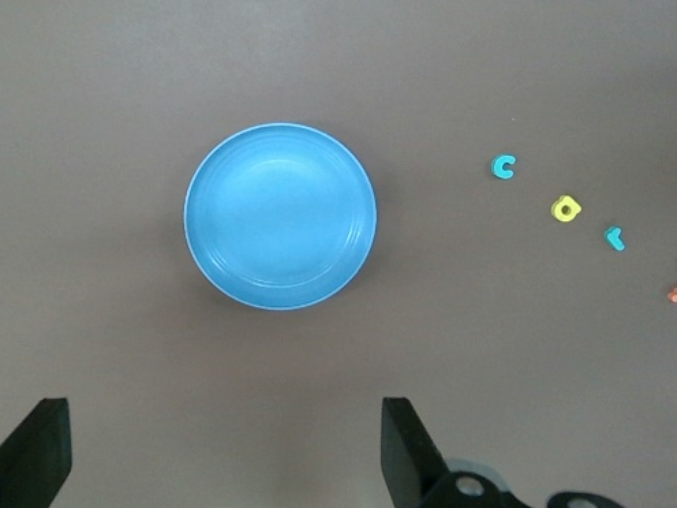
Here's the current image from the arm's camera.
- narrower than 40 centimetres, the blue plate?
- Yes.
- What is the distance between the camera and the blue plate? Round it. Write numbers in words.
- Fifty-six centimetres.
